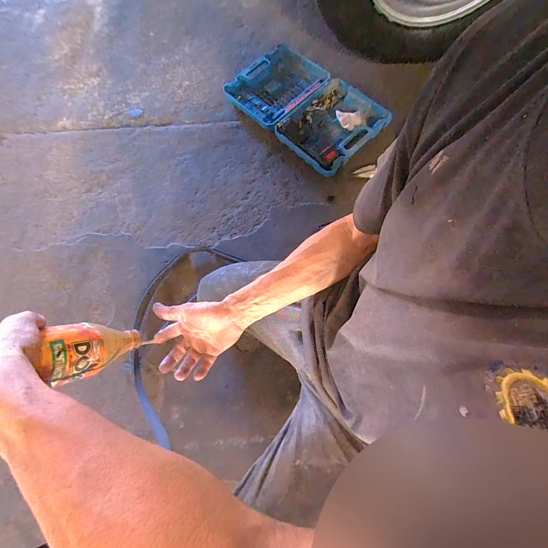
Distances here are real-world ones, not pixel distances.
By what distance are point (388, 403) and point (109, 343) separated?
1.107 feet

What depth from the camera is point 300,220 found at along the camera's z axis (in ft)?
2.603

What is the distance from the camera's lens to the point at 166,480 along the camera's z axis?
6.25 inches

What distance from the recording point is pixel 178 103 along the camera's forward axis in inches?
36.96

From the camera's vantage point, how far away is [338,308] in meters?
0.418

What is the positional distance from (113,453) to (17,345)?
0.131 metres

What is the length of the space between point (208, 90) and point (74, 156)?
0.482m

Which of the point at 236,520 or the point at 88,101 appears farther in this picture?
the point at 88,101

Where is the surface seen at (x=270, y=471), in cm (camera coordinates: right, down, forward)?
(-0.5, 30.1, 42.7)

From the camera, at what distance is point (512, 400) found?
0.566 feet

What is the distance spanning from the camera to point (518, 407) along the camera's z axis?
0.169 metres

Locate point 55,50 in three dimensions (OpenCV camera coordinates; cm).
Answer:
(-78.8, -80.6, 100.9)

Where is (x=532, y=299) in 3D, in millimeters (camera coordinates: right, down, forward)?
(141, 14, 153)

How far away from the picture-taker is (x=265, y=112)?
87.9 centimetres

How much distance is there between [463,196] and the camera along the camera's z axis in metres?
0.202

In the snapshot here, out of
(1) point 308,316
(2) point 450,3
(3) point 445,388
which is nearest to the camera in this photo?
(3) point 445,388

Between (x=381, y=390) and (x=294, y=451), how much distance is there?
0.200 metres

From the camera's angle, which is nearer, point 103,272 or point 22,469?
point 22,469

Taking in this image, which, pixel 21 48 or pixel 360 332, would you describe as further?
pixel 21 48

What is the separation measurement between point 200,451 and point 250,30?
1.339 metres

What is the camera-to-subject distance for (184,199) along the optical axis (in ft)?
2.747

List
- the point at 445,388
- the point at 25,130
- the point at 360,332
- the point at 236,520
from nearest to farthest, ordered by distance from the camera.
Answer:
1. the point at 236,520
2. the point at 445,388
3. the point at 360,332
4. the point at 25,130

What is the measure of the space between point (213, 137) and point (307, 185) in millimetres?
342
